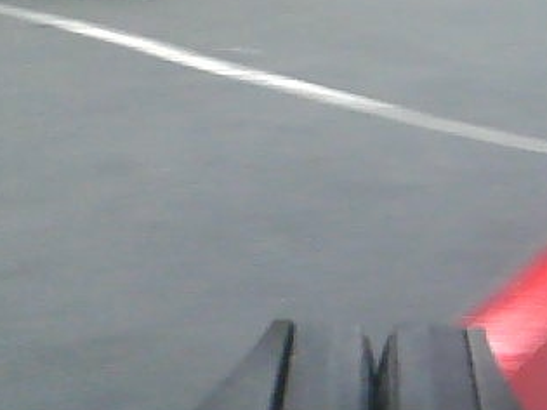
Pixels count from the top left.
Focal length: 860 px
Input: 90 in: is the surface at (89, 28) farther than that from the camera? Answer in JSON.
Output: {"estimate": false}
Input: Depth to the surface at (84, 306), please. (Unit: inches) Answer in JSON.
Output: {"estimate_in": 15.4}
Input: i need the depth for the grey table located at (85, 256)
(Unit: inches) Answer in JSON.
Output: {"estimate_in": 18.0}
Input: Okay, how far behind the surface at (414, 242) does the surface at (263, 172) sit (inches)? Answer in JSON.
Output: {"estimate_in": 3.9}
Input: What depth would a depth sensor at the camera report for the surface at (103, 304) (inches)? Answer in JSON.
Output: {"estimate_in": 15.4}
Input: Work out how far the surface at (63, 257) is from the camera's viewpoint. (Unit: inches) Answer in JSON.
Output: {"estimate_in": 17.9}
